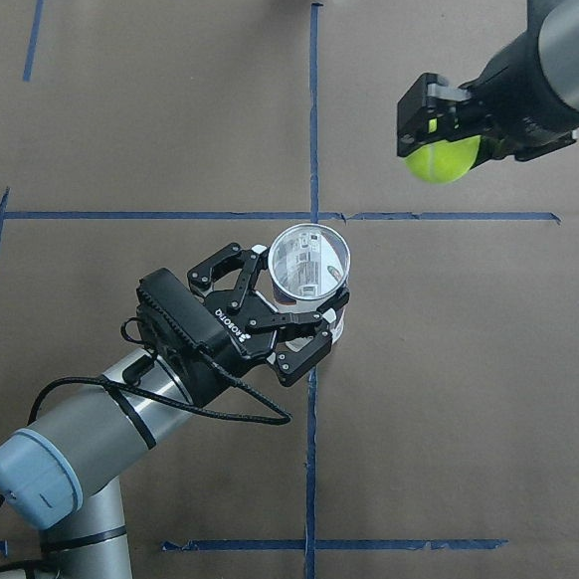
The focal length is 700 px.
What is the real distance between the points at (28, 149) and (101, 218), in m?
0.149
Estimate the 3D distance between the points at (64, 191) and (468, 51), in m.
0.588
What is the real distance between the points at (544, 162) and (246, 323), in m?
0.517
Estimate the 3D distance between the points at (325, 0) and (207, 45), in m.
0.188
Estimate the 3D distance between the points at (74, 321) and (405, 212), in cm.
43.5
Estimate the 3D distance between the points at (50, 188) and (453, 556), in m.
0.668
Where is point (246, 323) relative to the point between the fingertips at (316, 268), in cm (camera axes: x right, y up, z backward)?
-6.2, -5.2, 5.0
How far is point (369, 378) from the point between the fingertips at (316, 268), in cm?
20.4
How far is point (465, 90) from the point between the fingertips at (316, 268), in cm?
23.1
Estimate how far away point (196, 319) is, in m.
0.524
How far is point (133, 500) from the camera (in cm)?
76.7
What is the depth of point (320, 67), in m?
0.979
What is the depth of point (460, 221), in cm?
89.8
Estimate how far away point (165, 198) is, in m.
0.902
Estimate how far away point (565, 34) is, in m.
0.417
